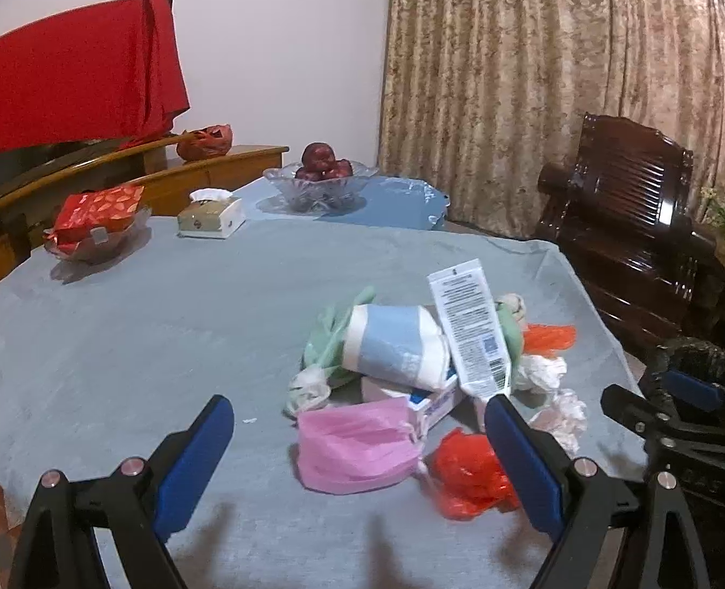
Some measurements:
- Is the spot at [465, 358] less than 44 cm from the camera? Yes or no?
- Yes.
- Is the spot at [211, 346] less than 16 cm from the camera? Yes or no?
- No.
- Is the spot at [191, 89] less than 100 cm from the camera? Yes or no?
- No.
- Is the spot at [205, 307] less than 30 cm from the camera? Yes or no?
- No.
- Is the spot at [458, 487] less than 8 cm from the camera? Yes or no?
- No.
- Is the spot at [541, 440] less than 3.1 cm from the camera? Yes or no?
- No.
